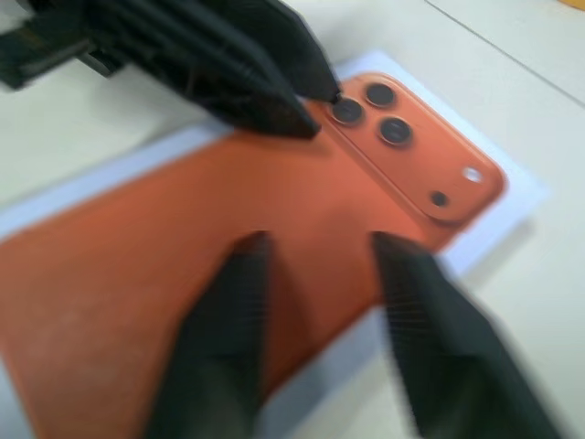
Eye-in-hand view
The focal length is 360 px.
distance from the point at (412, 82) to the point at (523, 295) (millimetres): 110
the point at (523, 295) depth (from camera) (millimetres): 141
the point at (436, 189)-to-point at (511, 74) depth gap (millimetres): 76
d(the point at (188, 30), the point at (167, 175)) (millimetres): 42
